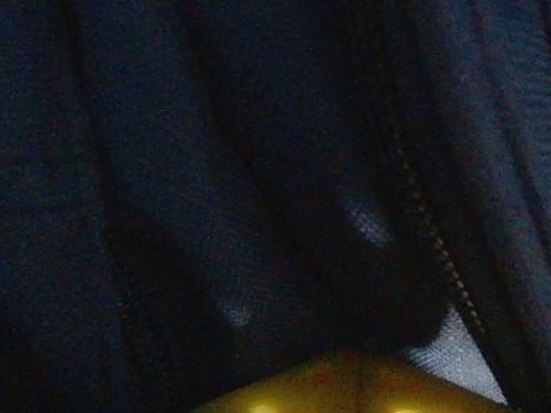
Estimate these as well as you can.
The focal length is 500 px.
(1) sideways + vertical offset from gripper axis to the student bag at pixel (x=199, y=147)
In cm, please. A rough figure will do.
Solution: Adjust 2 centimeters left and 5 centimeters up.
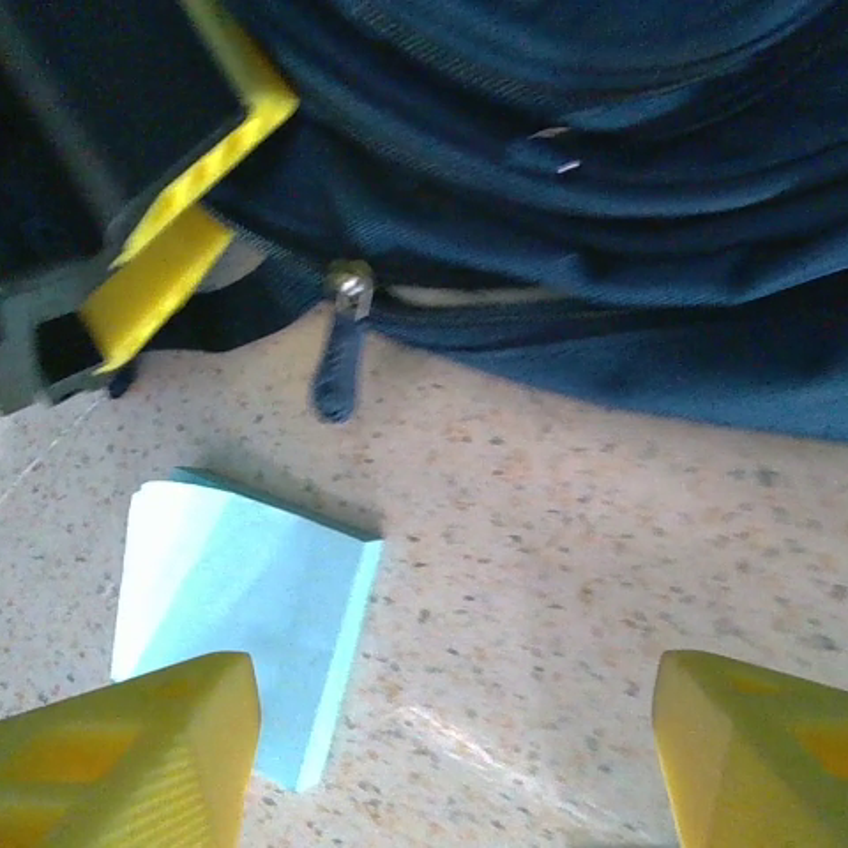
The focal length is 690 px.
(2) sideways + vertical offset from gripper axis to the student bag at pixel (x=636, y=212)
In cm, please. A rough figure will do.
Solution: Adjust 4 centimeters right and 5 centimeters up.
